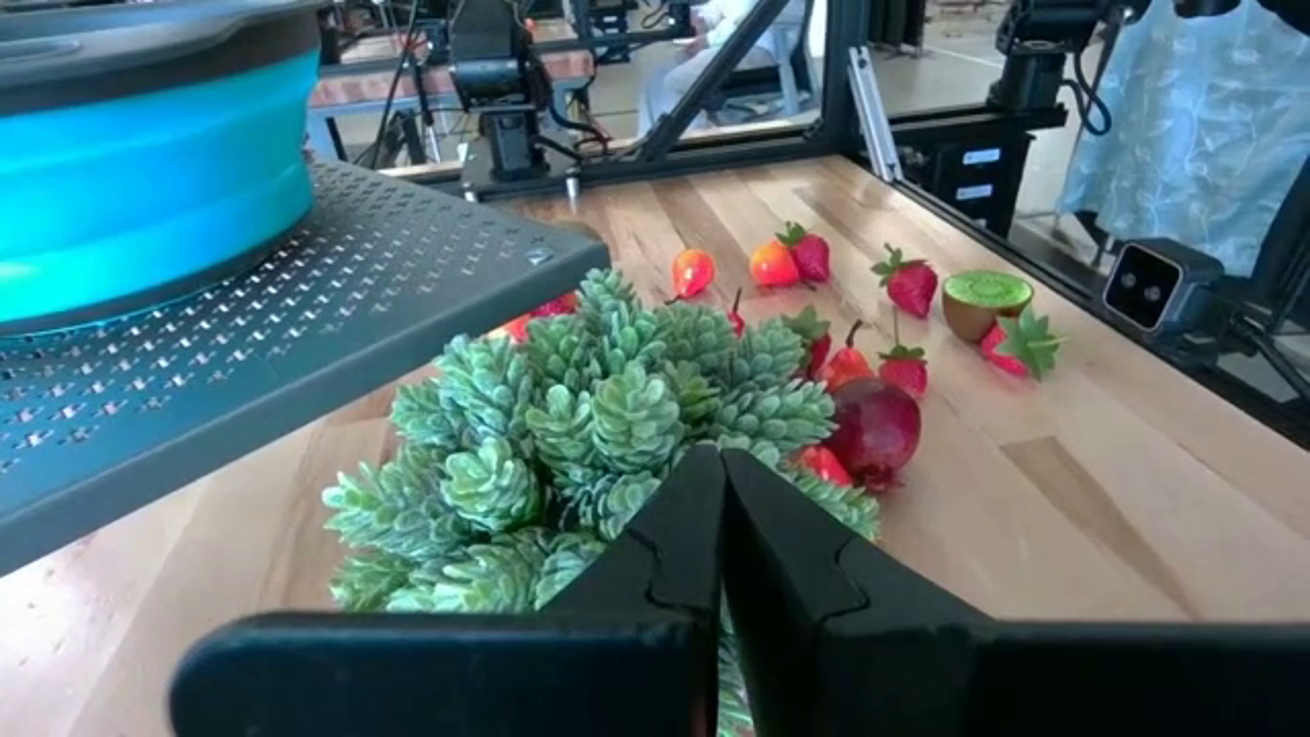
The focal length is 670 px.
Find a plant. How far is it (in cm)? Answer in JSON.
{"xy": [553, 422], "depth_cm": 16.7}
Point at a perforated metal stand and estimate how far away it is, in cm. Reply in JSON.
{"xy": [148, 396], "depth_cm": 18.5}
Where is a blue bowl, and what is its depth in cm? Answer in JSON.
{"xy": [156, 191], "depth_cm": 20.1}
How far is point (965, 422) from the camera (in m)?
0.375
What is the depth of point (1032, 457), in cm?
34.7
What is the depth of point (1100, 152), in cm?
272.1
